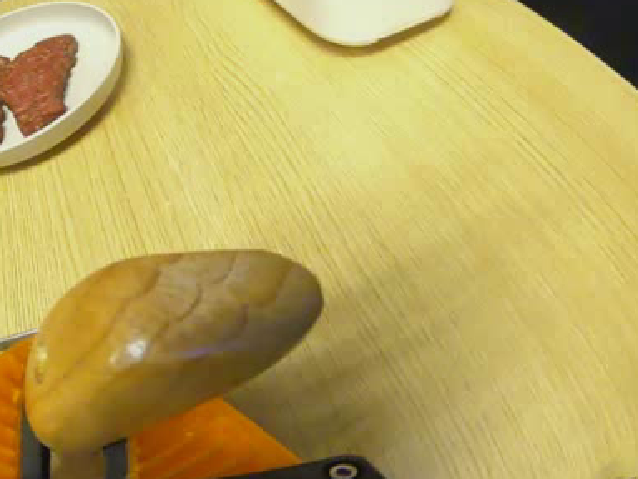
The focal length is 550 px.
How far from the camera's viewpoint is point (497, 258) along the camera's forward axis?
0.895 feet

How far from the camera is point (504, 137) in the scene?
31.2 centimetres

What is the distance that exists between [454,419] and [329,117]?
0.704 feet

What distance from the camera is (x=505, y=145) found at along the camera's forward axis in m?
0.309

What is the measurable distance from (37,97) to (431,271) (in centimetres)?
31.1

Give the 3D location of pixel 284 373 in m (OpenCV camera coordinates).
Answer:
(-0.011, 0.071, 0.248)

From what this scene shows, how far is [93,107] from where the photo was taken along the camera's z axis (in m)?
0.329

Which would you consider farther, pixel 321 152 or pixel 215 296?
pixel 321 152

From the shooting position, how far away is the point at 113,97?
35.7 cm

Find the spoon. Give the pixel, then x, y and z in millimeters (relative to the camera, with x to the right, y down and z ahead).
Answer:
[168, 340], at (-21, 18, 79)

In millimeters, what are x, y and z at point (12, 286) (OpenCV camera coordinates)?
(-173, 38, 275)

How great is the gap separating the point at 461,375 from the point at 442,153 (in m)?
0.141

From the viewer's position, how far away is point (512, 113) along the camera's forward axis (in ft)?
1.054

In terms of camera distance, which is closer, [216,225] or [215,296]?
[215,296]

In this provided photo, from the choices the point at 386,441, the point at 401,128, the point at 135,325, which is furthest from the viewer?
the point at 401,128

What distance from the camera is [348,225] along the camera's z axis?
290mm

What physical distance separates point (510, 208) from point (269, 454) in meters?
0.223

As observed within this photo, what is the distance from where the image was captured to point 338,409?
0.238 meters
